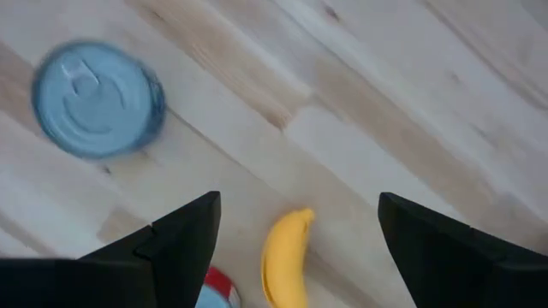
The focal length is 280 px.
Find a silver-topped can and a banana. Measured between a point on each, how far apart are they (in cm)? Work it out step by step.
Silver-topped can: at (98, 93), depth ≈ 20.7 cm
Banana: at (284, 251), depth ≈ 22.6 cm
Gap across the image ≈ 18.8 cm
Depth gap = 22.6 - 20.7 = 1.9 cm
Straight-line distance = √(gap across the image² + depth gap²) = √(18.8² + 1.9²) = 18.9 cm
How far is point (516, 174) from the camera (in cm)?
24.9
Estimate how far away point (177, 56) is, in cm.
23.3
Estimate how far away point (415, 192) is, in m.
0.250
